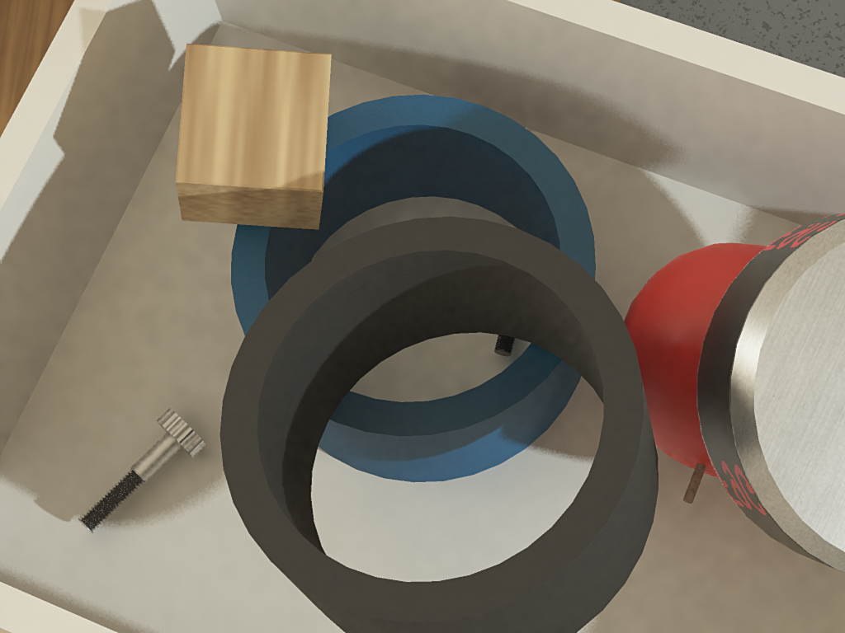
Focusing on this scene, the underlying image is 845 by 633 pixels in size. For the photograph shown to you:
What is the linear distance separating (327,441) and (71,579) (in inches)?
3.18

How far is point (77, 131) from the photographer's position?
0.453 meters

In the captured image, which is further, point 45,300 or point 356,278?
point 45,300

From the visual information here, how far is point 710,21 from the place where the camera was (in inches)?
20.37

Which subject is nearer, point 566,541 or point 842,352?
point 566,541

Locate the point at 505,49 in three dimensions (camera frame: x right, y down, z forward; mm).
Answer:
(22, -72, 462)

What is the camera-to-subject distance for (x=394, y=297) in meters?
0.406

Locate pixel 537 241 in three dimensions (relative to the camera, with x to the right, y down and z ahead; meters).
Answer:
(0.026, -0.017, 0.383)

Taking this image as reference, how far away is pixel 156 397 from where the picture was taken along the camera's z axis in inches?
19.08

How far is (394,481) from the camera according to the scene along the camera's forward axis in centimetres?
47.2

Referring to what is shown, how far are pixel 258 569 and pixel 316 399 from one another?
7.3 centimetres

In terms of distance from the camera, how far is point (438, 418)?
1.401 feet

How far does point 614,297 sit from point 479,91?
7.1 cm

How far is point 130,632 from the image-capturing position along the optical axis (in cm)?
46.3

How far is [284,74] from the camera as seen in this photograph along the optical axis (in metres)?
0.419

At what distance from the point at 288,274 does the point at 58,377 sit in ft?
0.239

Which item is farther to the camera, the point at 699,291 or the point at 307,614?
the point at 307,614

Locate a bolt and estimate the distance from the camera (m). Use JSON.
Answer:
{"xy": [147, 466], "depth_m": 0.468}
